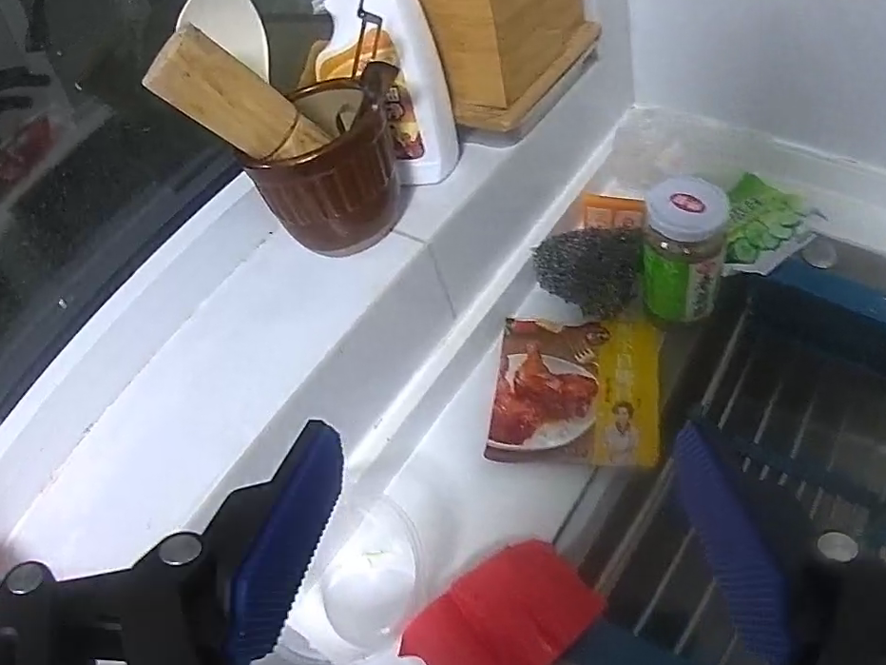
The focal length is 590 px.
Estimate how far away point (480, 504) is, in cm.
38.5
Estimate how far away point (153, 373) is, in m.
0.349
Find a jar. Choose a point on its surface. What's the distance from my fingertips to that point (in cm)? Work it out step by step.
Where the fingertips would meet: at (505, 442), depth ≈ 13.1 cm
Jar: at (686, 208), depth ≈ 38.5 cm
Ahead = object depth − fingertip depth = 38.5 − 13.1 = 25.4 cm
Right of the fingertips ≈ 12.3 cm
Down from the fingertips ≈ -9.0 cm
Straight-line distance = √(ahead² + right² + down²) = √(25.4² + 12.3² + (-9.0)²) = 29.6 cm
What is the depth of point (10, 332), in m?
0.292
